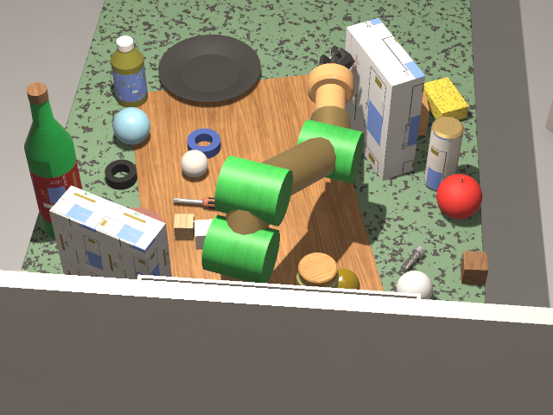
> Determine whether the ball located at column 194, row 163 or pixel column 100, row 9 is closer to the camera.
The ball located at column 194, row 163
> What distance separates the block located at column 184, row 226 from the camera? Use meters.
1.80 m
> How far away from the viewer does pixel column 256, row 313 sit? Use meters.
1.06 m
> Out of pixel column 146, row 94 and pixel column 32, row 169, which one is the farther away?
Pixel column 146, row 94
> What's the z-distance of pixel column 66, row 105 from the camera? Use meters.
3.00 m
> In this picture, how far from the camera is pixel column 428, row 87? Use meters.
2.02 m
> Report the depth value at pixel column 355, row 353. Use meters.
1.10 m
